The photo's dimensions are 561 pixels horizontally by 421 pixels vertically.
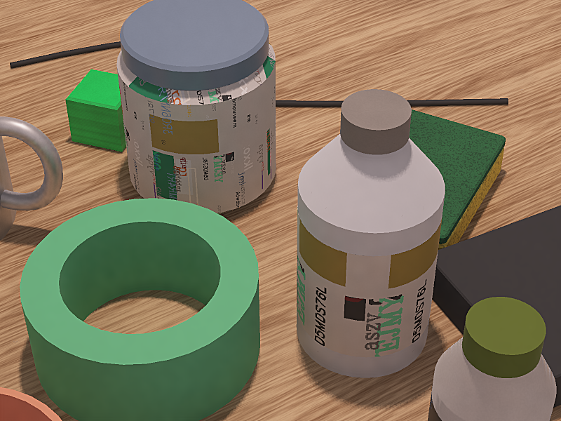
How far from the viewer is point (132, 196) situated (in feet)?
2.08

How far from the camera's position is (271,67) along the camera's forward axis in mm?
589

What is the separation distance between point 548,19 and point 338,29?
151 millimetres

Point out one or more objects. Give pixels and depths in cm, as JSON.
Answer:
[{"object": "cube", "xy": [97, 111], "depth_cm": 65.1}]

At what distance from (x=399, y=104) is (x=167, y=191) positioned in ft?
0.59

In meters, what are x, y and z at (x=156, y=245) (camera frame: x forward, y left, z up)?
(0.556, 0.063, -0.018)

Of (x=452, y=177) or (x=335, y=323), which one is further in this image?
(x=452, y=177)

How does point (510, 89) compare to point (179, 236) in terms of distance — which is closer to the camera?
point (179, 236)

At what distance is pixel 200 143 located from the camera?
581mm

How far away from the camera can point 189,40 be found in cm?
57.5

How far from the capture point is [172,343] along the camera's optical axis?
0.48 m

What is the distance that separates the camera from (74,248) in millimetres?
531

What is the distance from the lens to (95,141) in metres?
0.67

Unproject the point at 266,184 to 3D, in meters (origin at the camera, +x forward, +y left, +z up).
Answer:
(0.627, 0.008, 0.015)

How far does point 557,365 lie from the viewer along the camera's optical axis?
1.655ft

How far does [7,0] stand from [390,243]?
44.7 cm

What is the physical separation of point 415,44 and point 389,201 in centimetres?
31.3

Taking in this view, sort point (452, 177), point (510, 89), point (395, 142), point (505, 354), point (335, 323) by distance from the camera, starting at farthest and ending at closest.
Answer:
point (510, 89) > point (452, 177) > point (335, 323) > point (395, 142) > point (505, 354)
